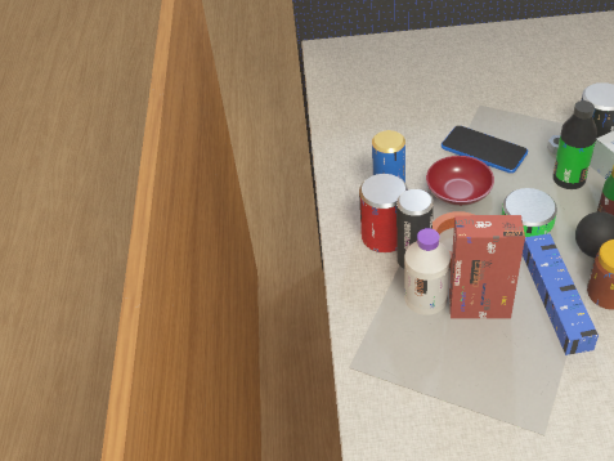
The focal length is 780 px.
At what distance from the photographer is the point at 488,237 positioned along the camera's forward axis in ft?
3.289

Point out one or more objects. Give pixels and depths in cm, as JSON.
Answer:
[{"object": "can", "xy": [380, 211], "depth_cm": 116.2}, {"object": "bowl", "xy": [460, 180], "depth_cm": 132.3}, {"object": "bottle", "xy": [576, 147], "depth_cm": 122.5}]

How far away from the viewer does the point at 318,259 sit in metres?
2.247

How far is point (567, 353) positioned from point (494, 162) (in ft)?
1.293

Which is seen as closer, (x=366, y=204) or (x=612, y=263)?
(x=612, y=263)

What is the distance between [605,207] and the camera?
1186 millimetres

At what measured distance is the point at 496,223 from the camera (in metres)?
1.017

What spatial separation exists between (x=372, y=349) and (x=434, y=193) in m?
0.303

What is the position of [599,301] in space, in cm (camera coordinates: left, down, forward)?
(-42.4, 10.4, 111.6)

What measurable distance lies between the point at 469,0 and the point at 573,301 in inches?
30.65

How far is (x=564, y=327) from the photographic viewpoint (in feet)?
3.489

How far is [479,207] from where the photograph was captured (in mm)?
1281

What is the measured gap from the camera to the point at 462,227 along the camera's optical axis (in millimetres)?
1017

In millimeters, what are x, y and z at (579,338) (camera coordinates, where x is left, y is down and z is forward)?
(-372, 146, 1050)

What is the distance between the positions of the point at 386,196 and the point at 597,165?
40.4cm

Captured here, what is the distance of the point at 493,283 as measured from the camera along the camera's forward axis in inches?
42.16
